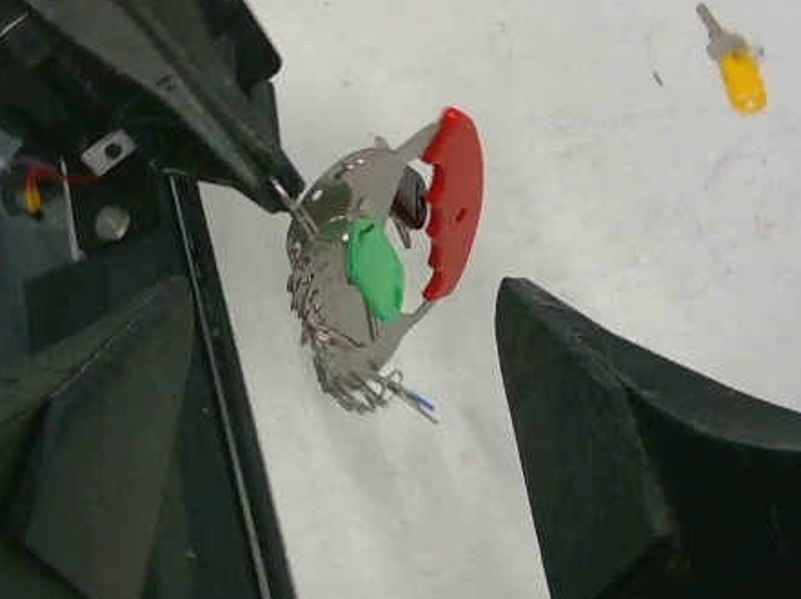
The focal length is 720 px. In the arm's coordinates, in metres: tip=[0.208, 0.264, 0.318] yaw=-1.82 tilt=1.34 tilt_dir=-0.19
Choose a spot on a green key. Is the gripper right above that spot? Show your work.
Green key: at (373, 264)
Going straight down, the gripper lands at: (494, 467)
Gap right in the image: about -0.006 m
Gap up in the image: about 0.026 m
Image right, in the arm's axes = (cos(yaw), sin(yaw)) = (cos(-1.82), sin(-1.82)) = (-0.247, -0.969)
Image up, in the arm's axes = (-sin(yaw), cos(yaw)) = (0.969, -0.247)
Move = gap right * image right + gap up * image up = -0.006 * (-0.247, -0.969) + 0.026 * (0.969, -0.247) = (0.027, -0.001) m
Target = tip + move = (0.208, 0.264) + (0.027, -0.001) = (0.235, 0.263) m
Length of the move = sqrt(0.027^2 + (-0.001)^2) = 0.027 m
Lined up (within 0.02 m)? 0.027 >= 0.02, so no
